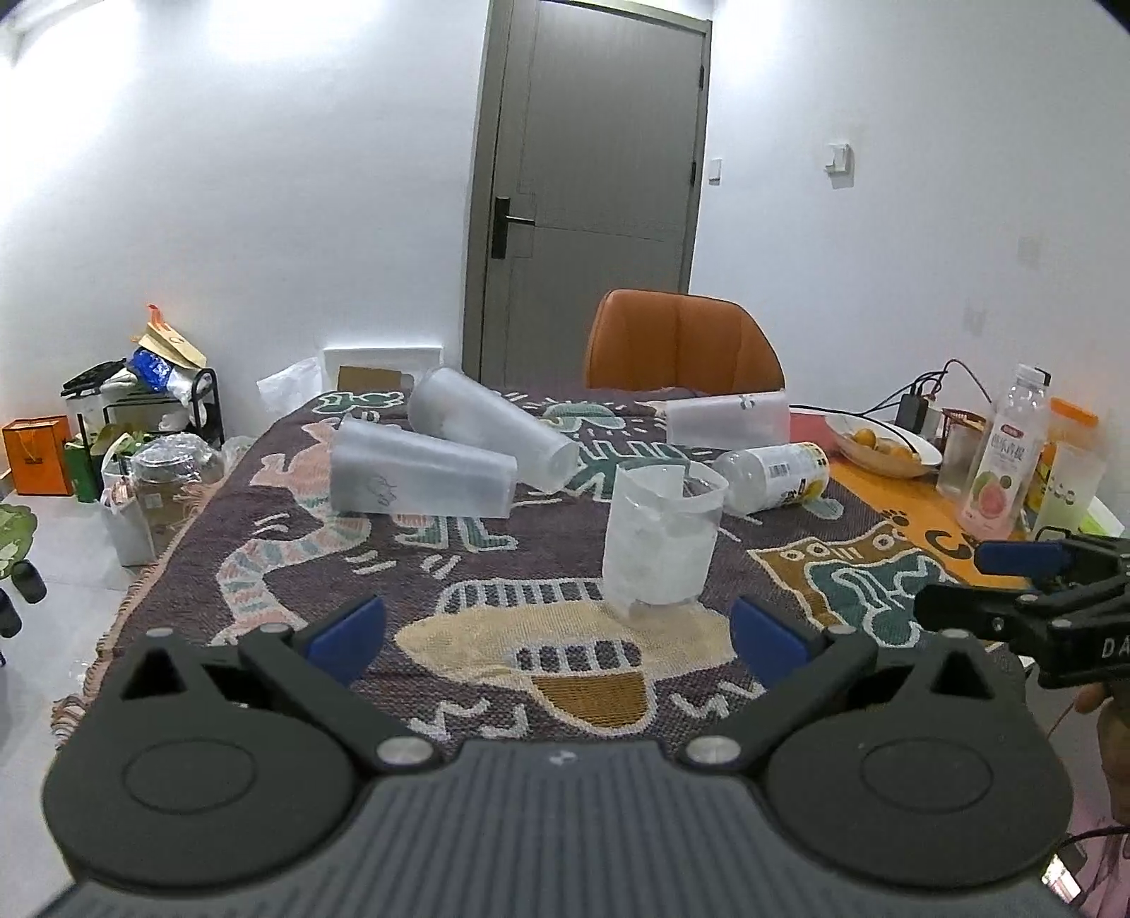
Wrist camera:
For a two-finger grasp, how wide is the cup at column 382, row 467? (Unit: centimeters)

6.4 centimeters.

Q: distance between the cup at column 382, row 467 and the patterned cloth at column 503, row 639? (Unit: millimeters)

170 millimeters.

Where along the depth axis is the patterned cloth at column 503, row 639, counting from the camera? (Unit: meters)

0.311 meters.

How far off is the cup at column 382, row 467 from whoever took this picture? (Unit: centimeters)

39.3 centimeters.

